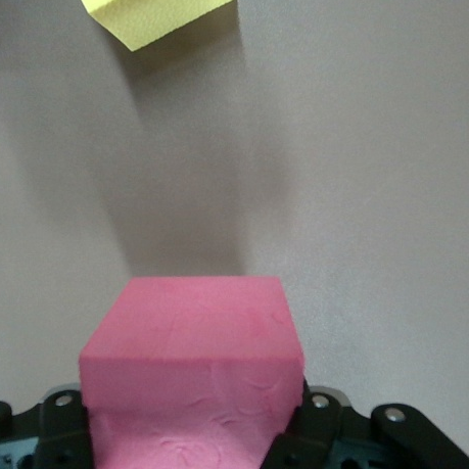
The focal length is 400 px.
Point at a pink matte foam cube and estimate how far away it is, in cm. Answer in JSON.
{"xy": [190, 366], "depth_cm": 10.6}
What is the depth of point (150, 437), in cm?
11.0
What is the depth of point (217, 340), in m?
0.116
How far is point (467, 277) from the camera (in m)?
0.219
